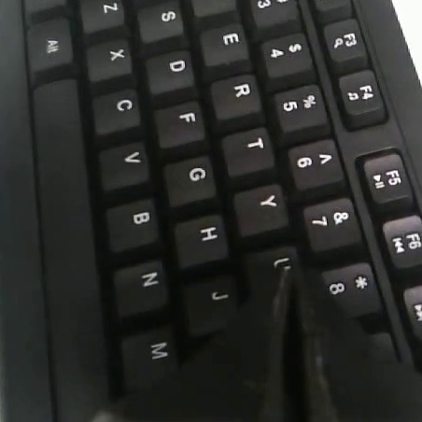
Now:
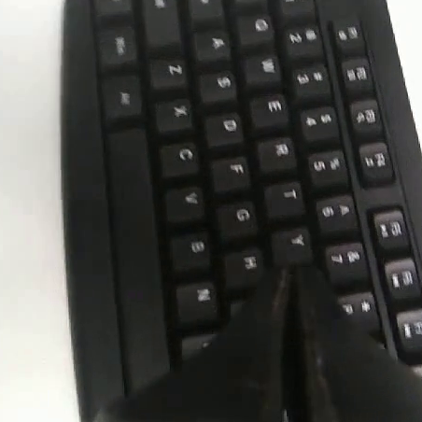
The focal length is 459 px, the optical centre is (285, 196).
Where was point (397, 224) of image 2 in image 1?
[395, 172]
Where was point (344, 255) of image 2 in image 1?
[328, 216]
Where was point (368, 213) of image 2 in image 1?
[356, 161]
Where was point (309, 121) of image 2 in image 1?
[274, 53]
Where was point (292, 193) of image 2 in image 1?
[258, 142]
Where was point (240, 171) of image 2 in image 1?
[191, 120]
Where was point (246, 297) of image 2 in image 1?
[202, 277]
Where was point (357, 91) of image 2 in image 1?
[331, 12]
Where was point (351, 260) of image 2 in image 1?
[338, 221]
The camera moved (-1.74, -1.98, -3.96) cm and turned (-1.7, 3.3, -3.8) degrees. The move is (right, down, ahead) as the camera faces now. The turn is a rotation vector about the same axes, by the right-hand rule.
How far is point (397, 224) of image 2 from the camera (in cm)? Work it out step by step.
Same point in image 1: (395, 172)
Lens distortion: small
Corrected for the turn = (395, 172) rotated by (1.7, -3.3, 3.8) degrees = (369, 165)
Disparity in y = 165 - 224 = -59 px
Pixels from centre = 165 - 196 = -31 px
Depth = (focal length * move down - pixels from centre * move ahead) / disparity = (459 * (-1.98) - (-31) * (-3.96)) / (-59) = (-908.82 - 122.76) / (-59) = -1031.58 / (-59) = 17.5 cm
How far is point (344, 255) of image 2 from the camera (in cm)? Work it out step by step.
Same point in image 1: (328, 216)
Lens distortion: small
Corrected for the turn = (328, 216) rotated by (1.7, -3.3, 3.8) degrees = (300, 204)
Disparity in y = 204 - 255 = -51 px
Pixels from centre = 204 - 196 = 8 px
Depth = (focal length * move down - pixels from centre * move ahead) / disparity = (459 * (-1.98) - 8 * (-3.96)) / (-51) = (-908.82 - (-31.68)) / (-51) = -877.14 / (-51) = 17.2 cm
